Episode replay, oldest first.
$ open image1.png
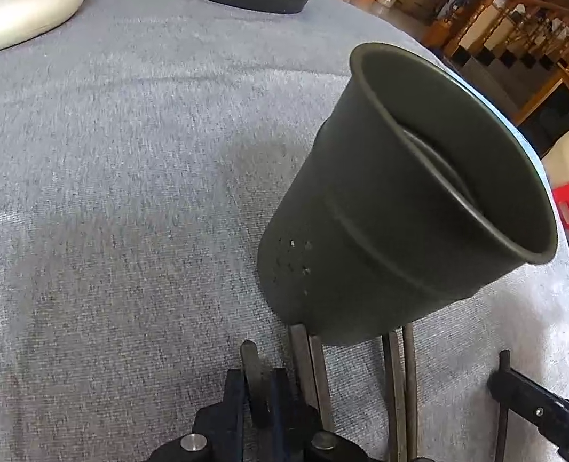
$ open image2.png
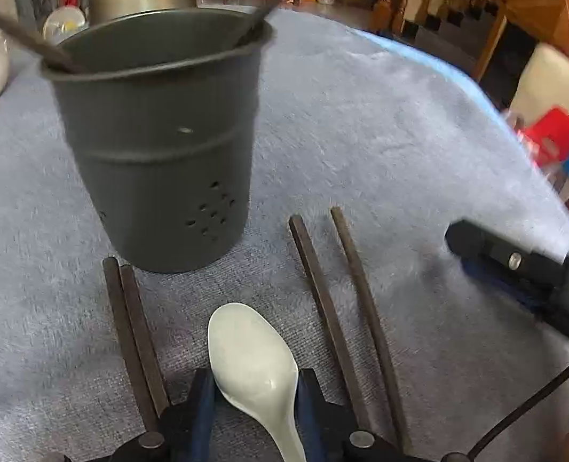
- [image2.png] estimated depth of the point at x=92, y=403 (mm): 106
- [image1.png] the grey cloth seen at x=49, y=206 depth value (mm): 130
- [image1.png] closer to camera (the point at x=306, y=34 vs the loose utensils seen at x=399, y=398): loose utensils seen at x=399, y=398
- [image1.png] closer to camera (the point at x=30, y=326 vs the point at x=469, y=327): point at x=30, y=326
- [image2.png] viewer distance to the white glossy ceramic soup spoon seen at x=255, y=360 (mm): 115
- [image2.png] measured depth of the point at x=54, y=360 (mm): 114
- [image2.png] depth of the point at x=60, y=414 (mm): 99
